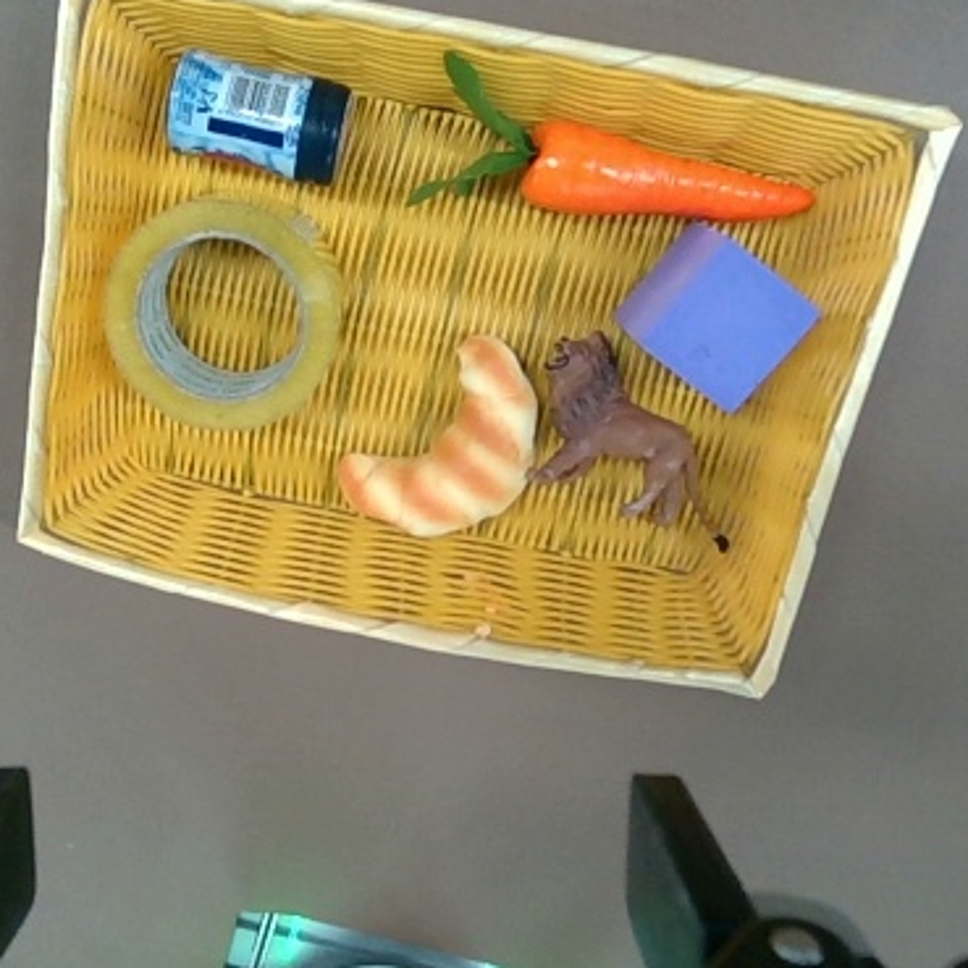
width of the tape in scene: 110 mm
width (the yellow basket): 379 mm
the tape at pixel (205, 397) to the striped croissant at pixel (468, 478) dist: 135 mm
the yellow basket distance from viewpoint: 542 mm
